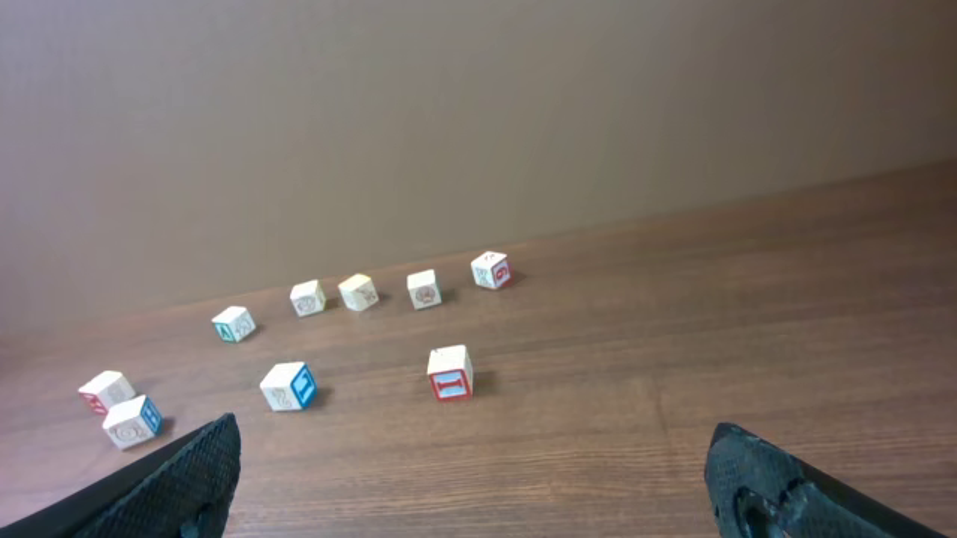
the blue-faced cube at (290, 387) distance from fingertips: 35.6 centimeters.
the red-faced cube at (489, 266) side-to-side offset from the fingertips: Right: 1.4 centimeters.
end effector approach distance the red-faced cube at (489, 266): 40.2 centimeters.
